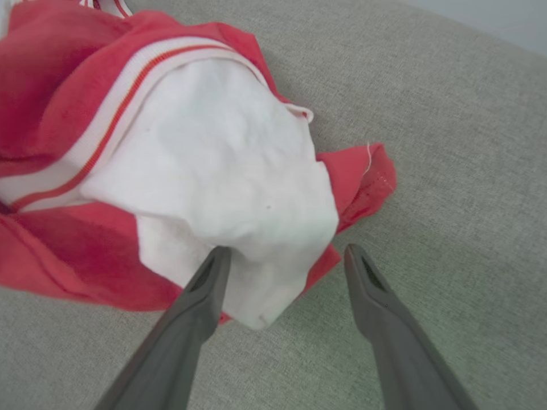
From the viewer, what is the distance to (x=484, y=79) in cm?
18.7

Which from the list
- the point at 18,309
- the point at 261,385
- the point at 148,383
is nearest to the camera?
the point at 148,383

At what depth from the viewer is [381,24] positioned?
210 mm

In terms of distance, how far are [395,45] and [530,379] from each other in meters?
0.226

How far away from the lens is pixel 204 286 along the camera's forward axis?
85 mm

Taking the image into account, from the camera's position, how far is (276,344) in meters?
0.163

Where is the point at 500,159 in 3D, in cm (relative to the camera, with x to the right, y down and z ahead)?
(14.5, -2.9, 17.3)

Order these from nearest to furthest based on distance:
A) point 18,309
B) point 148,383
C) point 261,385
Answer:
point 148,383
point 261,385
point 18,309

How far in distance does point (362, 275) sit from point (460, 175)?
131 mm

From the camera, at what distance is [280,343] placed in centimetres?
16.3

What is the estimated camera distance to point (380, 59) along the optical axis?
0.670 ft

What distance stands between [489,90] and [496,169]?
5.9cm

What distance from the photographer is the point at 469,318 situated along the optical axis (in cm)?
15.2

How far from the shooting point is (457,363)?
147 mm

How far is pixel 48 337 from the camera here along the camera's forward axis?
192 mm

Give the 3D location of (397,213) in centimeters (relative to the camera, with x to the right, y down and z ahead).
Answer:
(7.7, 0.5, 17.2)

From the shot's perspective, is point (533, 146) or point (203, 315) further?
point (533, 146)

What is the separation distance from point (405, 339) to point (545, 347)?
147 mm

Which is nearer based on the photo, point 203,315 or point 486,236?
point 203,315

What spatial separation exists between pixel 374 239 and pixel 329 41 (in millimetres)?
157

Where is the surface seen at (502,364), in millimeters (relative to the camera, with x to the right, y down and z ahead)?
(123, 86, 144)

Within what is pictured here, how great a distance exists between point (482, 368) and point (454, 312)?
31mm
